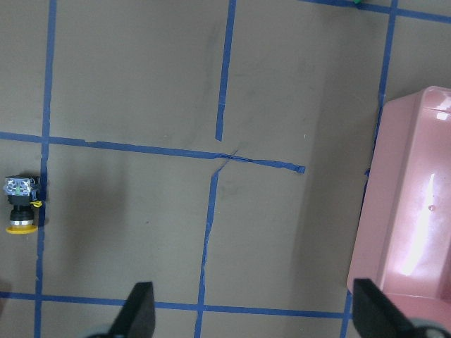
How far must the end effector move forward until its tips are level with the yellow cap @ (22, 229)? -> Along the tool axis, the yellow cap @ (22, 229) sits beyond the tool tip by 28.0 cm.
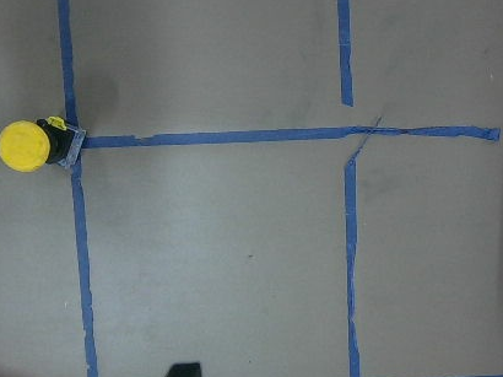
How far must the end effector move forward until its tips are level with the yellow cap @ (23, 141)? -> Along the tool axis, the yellow cap @ (23, 141) sits beyond the tool tip by 27.0 cm.
